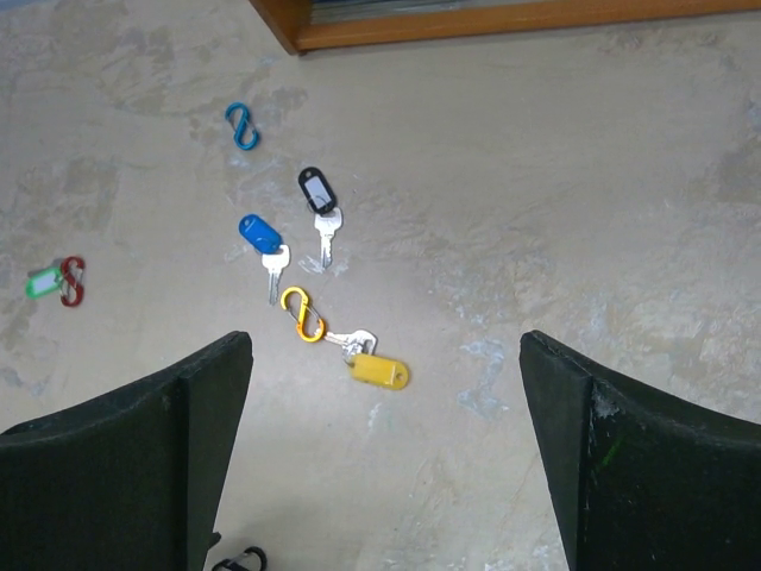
If we cropped this photo down to only its right half, would the blue carabiner hook still be in it? -> No.
Suppose a hand presses on the camera-view right side of the blue carabiner hook and shoves it sideways; will the blue carabiner hook go away from the gripper or toward the gripper? -> Away from the gripper.
